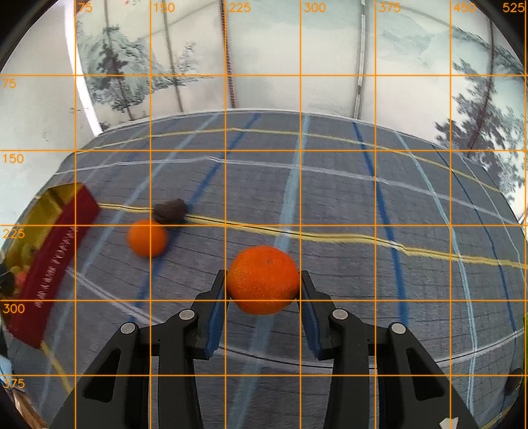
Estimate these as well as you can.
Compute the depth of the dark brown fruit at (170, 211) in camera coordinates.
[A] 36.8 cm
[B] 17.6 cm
[B] 17.6 cm
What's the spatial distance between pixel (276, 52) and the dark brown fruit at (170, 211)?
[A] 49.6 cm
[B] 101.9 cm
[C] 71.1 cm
[C] 71.1 cm
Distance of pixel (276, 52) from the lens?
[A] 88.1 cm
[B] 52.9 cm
[B] 52.9 cm
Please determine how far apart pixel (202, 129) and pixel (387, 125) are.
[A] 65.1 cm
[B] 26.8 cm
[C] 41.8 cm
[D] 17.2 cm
[A] 65.1 cm
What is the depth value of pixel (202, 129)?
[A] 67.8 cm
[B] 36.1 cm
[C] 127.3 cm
[B] 36.1 cm
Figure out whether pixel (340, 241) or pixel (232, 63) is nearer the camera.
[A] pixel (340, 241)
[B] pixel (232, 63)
[A] pixel (340, 241)
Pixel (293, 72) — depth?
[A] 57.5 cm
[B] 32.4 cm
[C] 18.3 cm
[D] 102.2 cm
[A] 57.5 cm
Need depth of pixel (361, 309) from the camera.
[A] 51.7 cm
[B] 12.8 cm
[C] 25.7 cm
[B] 12.8 cm
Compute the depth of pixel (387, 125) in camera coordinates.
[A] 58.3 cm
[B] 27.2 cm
[A] 58.3 cm
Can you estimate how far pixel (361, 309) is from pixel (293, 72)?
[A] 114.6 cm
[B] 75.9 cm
[B] 75.9 cm
